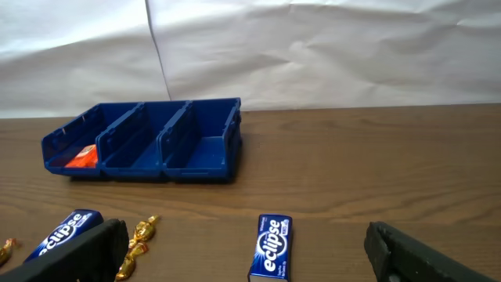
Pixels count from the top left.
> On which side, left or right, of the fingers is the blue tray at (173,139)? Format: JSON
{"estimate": "left"}
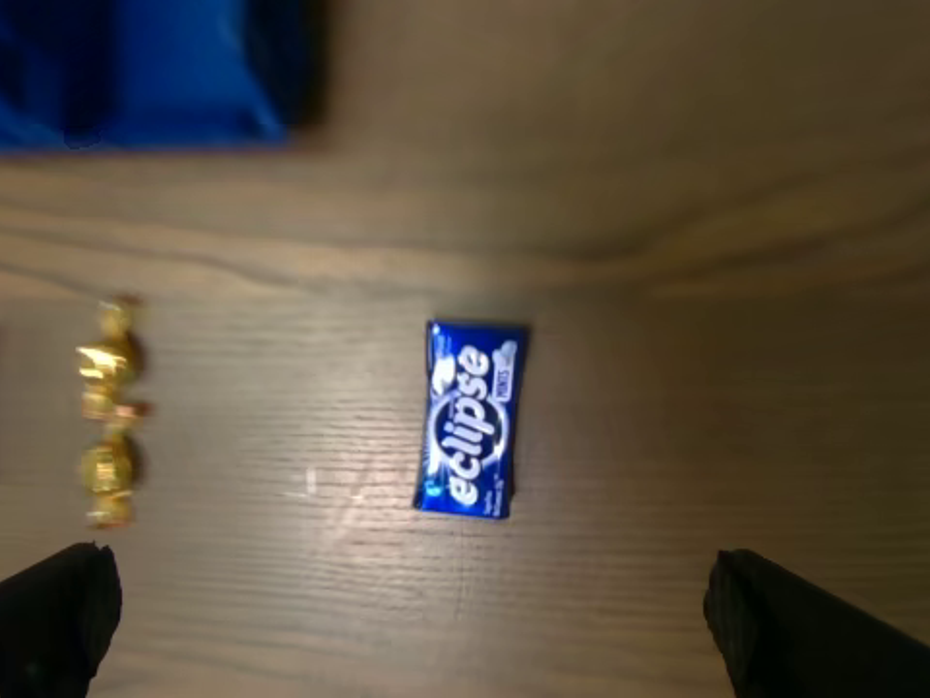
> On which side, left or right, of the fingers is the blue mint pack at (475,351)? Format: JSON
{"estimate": "right"}
